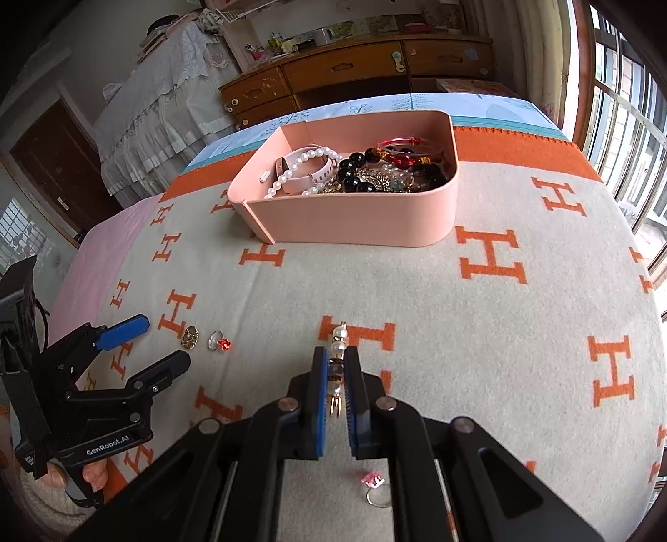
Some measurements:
Query: Is it more than 15 inches from the camera to the pink jewelry box at (354, 217)?
Result: no
Query: Could you estimate how far the red stone at (222, 343) is from the camera?
Result: The red stone at (222, 343) sits about 6.5 inches away.
Query: How far from the camera would you say the gold pearl pin brooch at (338, 338) is?
Result: It's roughly 5.5 inches from the lens.
Query: how far is the pink jewelry box at (354, 217) from the surface at (263, 312) in real life
Result: Roughly 3.6 inches.
Query: How far is the round gold brooch at (190, 336) from the gold pearl pin brooch at (338, 338)?
Result: My estimate is 5.0 inches.
